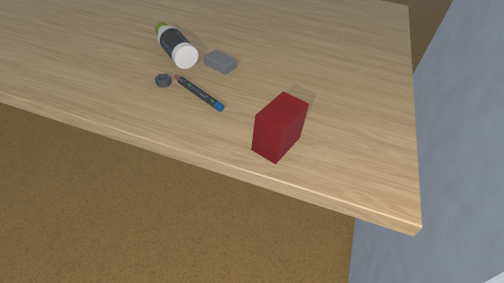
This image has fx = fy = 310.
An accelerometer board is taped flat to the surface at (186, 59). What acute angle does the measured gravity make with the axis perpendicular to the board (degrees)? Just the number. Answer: 90
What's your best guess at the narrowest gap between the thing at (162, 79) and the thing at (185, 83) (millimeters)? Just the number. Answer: 9
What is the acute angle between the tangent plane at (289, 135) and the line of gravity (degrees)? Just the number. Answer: 0
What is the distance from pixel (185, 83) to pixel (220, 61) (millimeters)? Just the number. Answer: 92
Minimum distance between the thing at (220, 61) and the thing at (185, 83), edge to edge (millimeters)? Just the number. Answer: 71
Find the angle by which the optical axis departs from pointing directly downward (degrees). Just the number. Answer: 44
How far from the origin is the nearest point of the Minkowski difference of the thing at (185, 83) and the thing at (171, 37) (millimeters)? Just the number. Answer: 23
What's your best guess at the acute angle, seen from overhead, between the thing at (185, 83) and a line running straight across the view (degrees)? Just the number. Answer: 42
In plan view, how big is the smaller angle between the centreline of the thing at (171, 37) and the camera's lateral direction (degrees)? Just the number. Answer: 57
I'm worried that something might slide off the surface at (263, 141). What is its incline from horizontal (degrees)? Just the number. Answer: 90
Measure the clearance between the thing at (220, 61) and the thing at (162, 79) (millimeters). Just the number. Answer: 88
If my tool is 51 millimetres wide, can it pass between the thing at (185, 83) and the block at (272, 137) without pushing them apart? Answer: yes
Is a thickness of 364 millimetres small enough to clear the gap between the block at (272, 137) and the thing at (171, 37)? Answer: no
